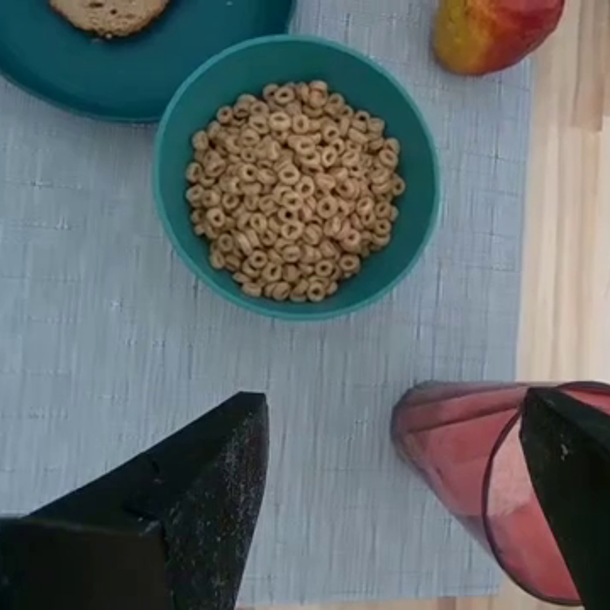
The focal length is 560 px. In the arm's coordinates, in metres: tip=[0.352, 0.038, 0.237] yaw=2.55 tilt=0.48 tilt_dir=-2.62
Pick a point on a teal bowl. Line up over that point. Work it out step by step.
Teal bowl: pixel (295, 170)
Spot straight below the gripper: (276, 366)
Error right in the picture ≈ 0.004 m
Error up in the picture ≈ 0.107 m
Picture right, in the arm's axes = (cos(yaw), sin(yaw)) = (cos(2.55), sin(2.55)) = (-0.830, 0.558)
Picture up, in the arm's axes = (-sin(yaw), cos(yaw)) = (-0.558, -0.830)
Move = error right × picture right + error up × picture up = 0.004 × (-0.830, 0.558) + 0.107 × (-0.558, -0.830) = (-0.063, -0.087) m
Target = tip + move = (0.352, 0.038) + (-0.063, -0.087) = (0.289, -0.049) m
Distance to move = √((-0.063)² + (-0.087)²) = 0.107 m
Already lined up (within 0.02 m)? 0.107 ≥ 0.02, so no
